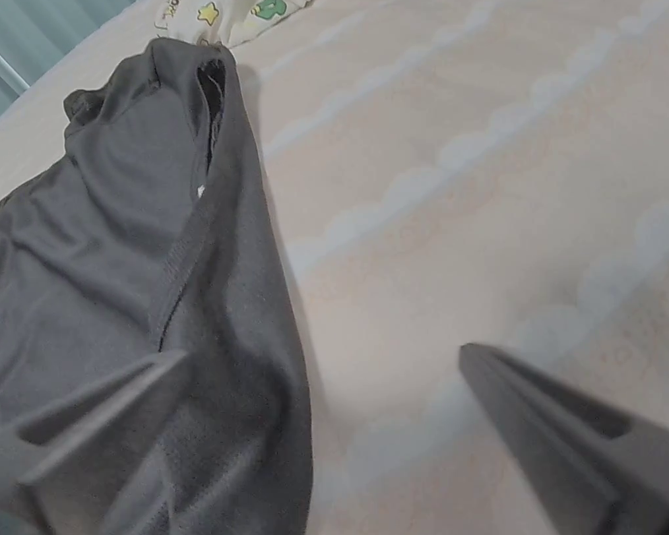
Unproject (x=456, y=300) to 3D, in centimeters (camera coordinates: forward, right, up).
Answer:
(11.2, 4.0, -1.2)

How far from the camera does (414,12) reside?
19.0cm

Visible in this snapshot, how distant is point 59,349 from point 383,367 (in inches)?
7.06

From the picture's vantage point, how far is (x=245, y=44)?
25.8 cm

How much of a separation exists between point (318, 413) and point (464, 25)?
21.8 centimetres

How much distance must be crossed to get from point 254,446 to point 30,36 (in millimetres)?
1820

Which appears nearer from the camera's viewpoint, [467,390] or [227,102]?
[467,390]

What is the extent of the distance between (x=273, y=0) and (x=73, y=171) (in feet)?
0.820

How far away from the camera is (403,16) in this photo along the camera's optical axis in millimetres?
192

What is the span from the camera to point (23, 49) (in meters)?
0.939

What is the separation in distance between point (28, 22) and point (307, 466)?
1826 mm

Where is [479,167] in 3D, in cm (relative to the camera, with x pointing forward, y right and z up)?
(12.9, 5.9, 3.8)

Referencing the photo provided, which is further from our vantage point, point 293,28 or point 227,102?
point 293,28

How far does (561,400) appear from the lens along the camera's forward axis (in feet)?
0.231

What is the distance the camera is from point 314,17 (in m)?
0.237

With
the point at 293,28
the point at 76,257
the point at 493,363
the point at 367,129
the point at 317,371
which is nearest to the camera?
the point at 493,363

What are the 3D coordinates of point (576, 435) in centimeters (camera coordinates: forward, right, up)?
(6.1, 4.8, -3.6)

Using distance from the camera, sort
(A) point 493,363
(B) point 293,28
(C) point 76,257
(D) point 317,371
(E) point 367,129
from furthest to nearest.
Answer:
(B) point 293,28, (C) point 76,257, (E) point 367,129, (D) point 317,371, (A) point 493,363

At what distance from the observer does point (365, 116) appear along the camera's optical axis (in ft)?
0.540

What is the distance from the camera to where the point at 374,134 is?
0.515ft

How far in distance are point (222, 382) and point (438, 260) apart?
86mm

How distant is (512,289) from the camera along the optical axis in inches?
4.20

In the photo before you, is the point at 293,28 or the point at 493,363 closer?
the point at 493,363
